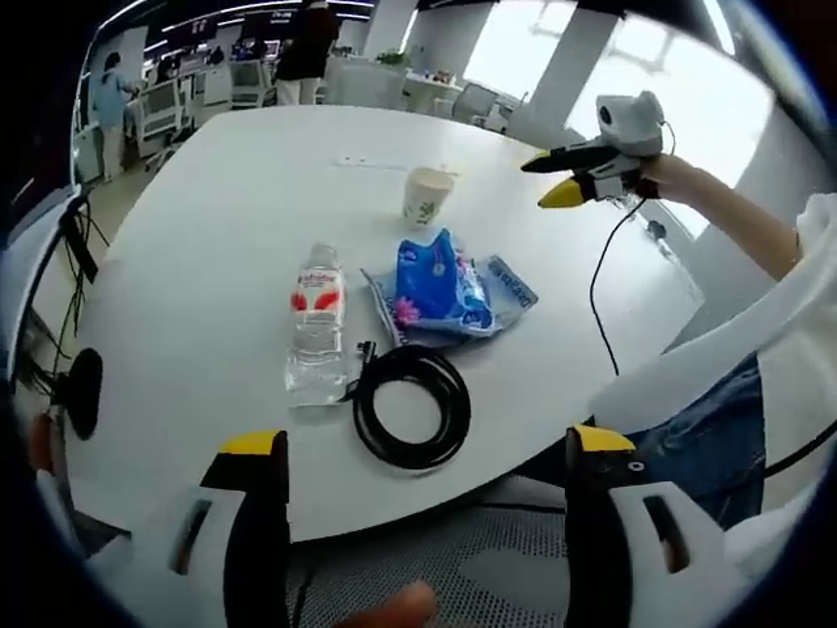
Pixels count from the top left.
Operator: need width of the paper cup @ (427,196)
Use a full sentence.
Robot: The true width of the paper cup @ (427,196) is 5.8 cm.
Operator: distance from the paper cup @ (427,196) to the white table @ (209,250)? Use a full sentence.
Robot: The estimated distance from the white table @ (209,250) to the paper cup @ (427,196) is 31.1 cm.
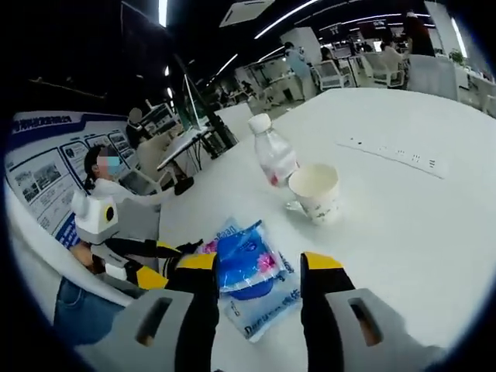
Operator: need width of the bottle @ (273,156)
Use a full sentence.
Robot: The true width of the bottle @ (273,156) is 5.0 cm.
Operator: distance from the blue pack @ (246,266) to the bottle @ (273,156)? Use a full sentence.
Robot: The estimated distance from the bottle @ (273,156) to the blue pack @ (246,266) is 16.7 cm.
